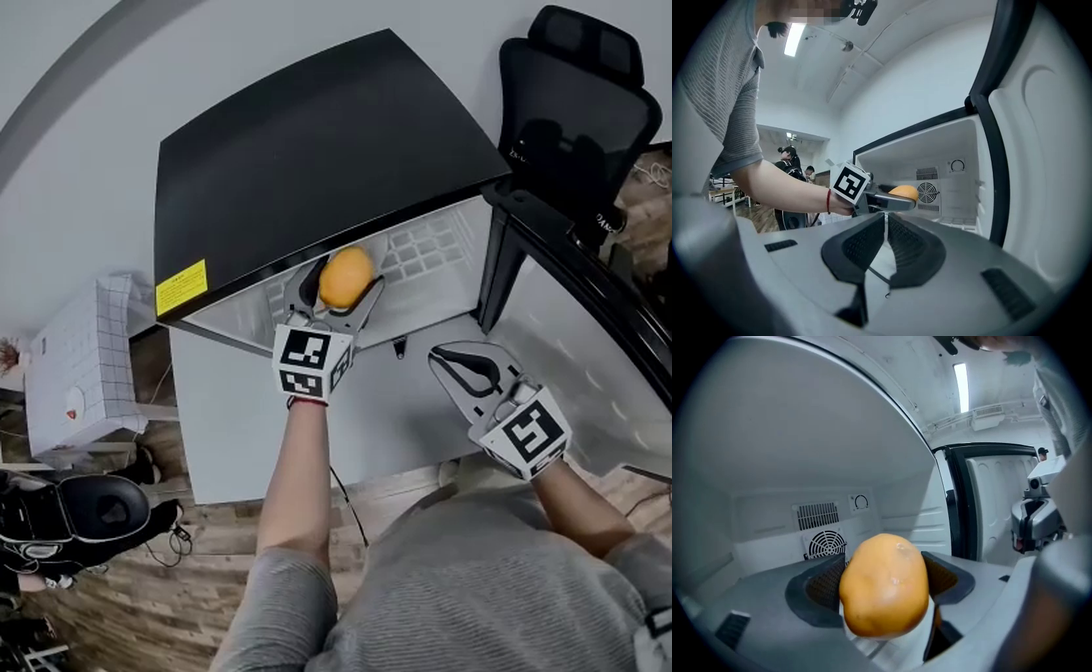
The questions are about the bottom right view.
<question>Along the camera's viewing axis, how much farther is the round fan grille at (825, 544) than the spot at (885, 420) in centimeters?</question>
<answer>11.7 cm.</answer>
<question>Give me the direct distance from the round fan grille at (825, 544) to the spot at (829, 436). Use centimeters.</question>
<answer>20.6 cm.</answer>
<question>Please verify whether the lens is less than 3 cm from the fruit at (884, 586). Write 1 for yes and 0 for no.</question>
<answer>0</answer>
